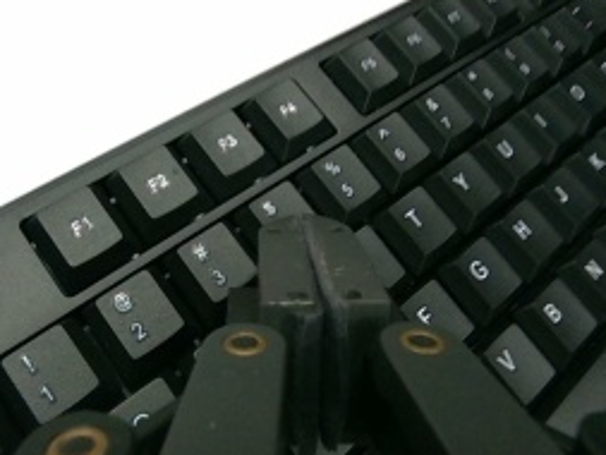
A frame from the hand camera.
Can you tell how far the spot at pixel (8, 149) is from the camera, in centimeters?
12.7 cm
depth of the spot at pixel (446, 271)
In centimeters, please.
12.5 cm
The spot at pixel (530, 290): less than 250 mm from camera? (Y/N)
Y
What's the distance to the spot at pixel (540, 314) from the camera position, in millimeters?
128 mm
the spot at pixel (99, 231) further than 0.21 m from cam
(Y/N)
N
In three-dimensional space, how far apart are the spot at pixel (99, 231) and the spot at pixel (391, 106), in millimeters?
83 mm
